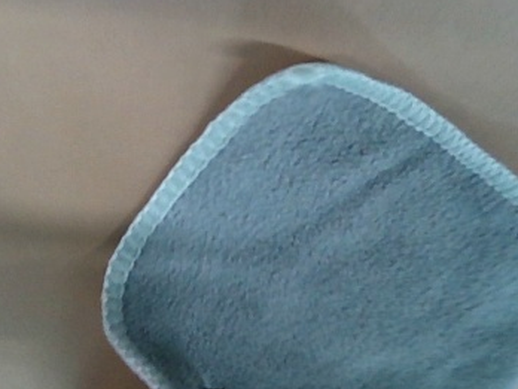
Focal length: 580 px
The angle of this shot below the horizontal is 53 degrees.
